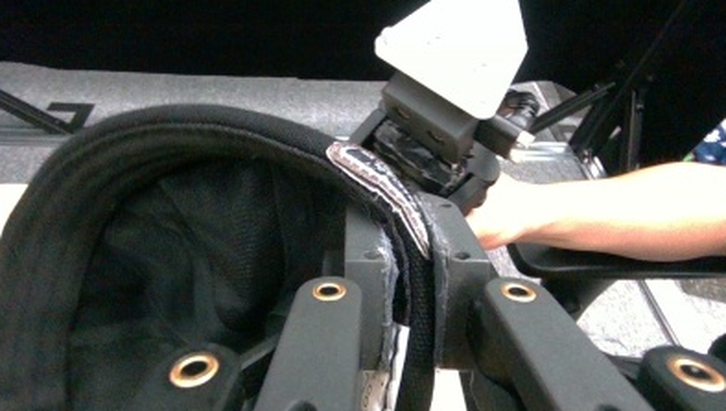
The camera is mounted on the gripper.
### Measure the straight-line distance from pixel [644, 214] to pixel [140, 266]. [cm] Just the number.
36.9

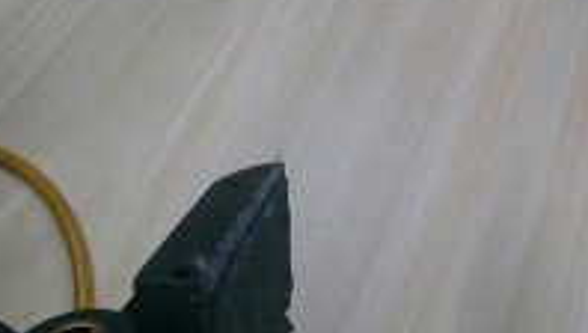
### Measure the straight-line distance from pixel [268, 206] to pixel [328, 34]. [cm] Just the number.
15.4

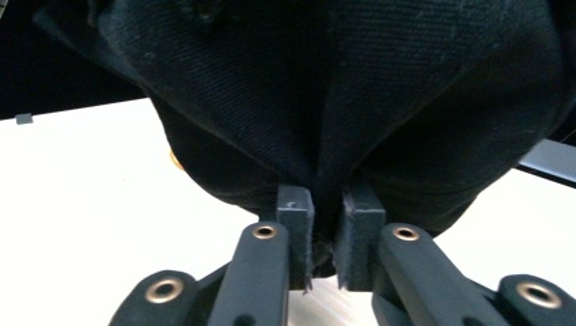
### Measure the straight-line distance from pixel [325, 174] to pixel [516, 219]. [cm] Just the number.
35.1

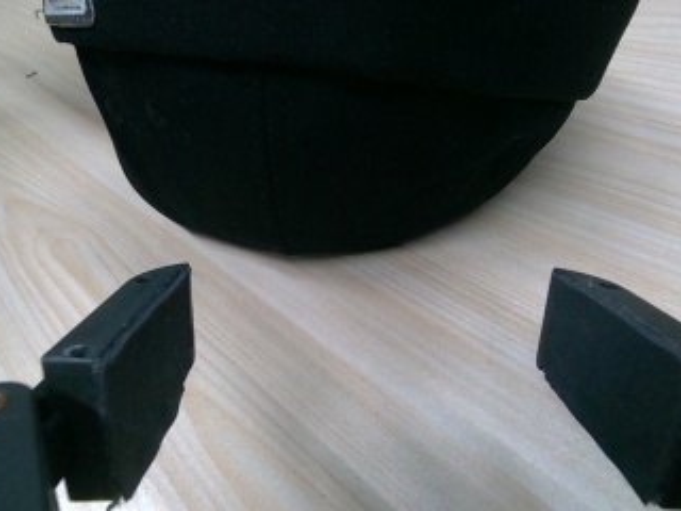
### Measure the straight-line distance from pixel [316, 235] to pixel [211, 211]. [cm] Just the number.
3.9

